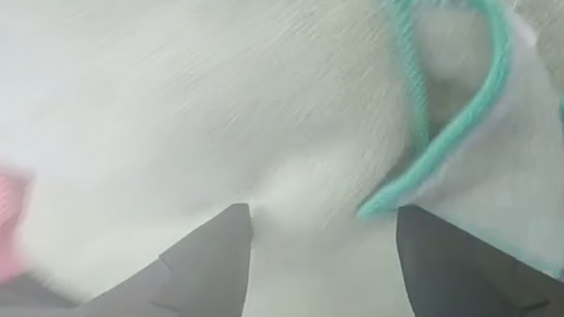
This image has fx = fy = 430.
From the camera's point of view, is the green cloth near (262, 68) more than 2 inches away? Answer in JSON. {"answer": true}
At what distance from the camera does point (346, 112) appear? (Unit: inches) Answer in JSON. {"answer_in": 3.9}
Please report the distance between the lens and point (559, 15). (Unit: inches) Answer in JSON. {"answer_in": 4.3}
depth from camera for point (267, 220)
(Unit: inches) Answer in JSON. {"answer_in": 4.3}
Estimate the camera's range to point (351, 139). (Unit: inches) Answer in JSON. {"answer_in": 4.0}
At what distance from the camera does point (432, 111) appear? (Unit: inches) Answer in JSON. {"answer_in": 4.2}
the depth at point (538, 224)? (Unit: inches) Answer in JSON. {"answer_in": 4.5}
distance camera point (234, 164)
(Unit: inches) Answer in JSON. {"answer_in": 4.4}
